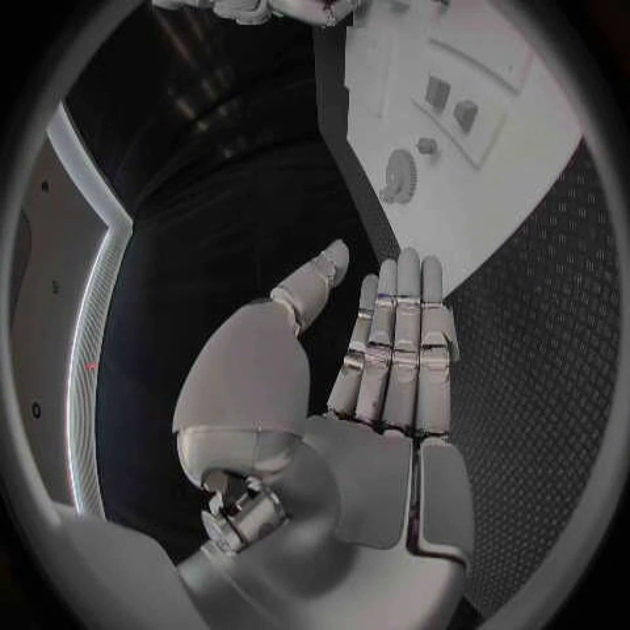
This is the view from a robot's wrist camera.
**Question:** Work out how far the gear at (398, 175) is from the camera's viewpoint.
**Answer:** ~20 centimeters

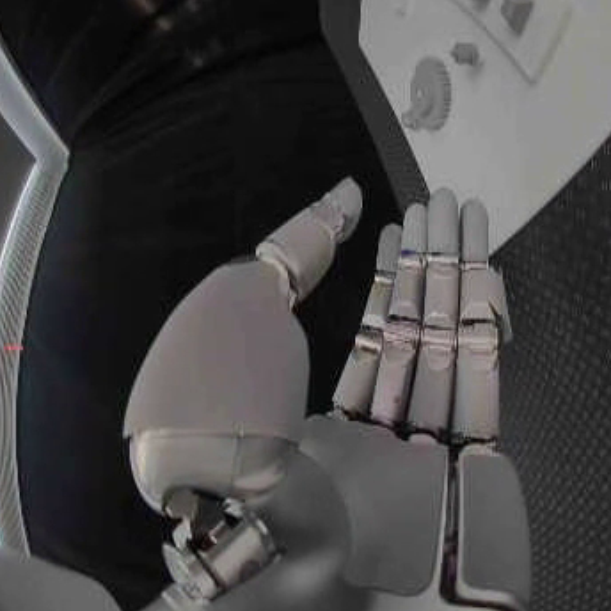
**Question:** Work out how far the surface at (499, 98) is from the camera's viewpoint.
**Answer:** ~11 centimeters

